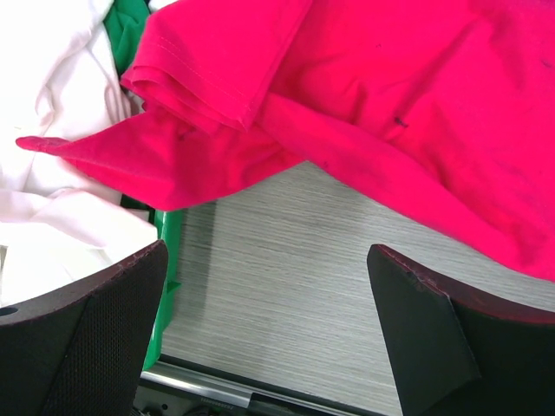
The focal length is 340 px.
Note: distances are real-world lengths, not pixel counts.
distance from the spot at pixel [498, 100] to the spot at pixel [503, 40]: 4.8 cm.
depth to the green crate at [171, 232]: 27.8 cm.
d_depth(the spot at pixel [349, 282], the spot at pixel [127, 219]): 6.2 cm.
